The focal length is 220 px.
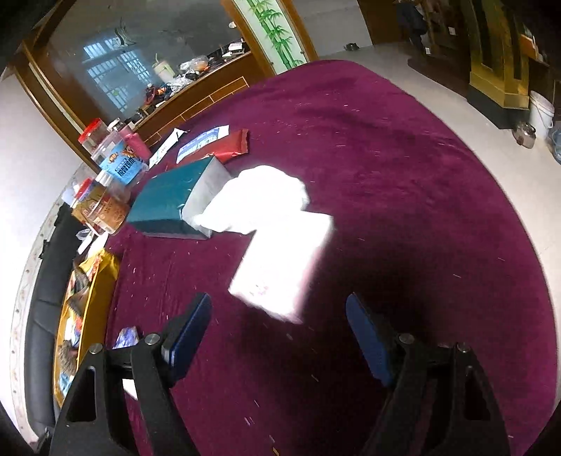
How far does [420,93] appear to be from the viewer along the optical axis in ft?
4.51

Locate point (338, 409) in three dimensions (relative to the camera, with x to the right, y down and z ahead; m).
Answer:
(0.037, 0.108, 0.098)

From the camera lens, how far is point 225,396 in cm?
12.8

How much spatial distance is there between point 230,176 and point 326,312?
7.63 inches

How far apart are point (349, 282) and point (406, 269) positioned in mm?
42

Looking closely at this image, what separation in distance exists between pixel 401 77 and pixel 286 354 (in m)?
2.77

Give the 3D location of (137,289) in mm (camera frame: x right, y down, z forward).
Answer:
(-195, 73, 243)

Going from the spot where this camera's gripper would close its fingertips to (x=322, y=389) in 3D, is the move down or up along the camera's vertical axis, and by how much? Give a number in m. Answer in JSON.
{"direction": "down", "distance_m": 0.061}

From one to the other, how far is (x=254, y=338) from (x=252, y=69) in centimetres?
117.8

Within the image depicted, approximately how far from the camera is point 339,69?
37.3cm

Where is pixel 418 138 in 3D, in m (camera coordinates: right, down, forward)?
(0.149, -0.105, 0.180)

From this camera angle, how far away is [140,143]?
506 mm

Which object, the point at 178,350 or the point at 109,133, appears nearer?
the point at 178,350

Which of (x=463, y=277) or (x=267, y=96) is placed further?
(x=267, y=96)

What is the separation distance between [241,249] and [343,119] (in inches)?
8.49

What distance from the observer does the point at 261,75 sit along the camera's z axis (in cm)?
89.2

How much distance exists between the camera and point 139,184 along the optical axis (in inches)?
18.41

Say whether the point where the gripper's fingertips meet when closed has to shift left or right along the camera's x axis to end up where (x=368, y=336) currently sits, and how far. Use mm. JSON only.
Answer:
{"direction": "right", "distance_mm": 37}

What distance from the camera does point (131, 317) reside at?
21.9 centimetres

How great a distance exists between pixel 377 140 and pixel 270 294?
7.74 inches

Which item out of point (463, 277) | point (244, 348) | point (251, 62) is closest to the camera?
point (463, 277)

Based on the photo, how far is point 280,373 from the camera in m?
0.13

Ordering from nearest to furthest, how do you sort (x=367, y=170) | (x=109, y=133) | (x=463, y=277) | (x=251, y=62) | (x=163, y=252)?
1. (x=463, y=277)
2. (x=367, y=170)
3. (x=163, y=252)
4. (x=109, y=133)
5. (x=251, y=62)

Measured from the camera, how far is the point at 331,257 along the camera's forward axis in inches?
6.27

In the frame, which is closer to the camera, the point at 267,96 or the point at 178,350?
the point at 178,350

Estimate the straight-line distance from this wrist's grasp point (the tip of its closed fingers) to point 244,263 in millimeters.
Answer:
39

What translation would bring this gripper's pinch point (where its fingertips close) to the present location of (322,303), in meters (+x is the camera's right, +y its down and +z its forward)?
(0.028, 0.011, 0.015)
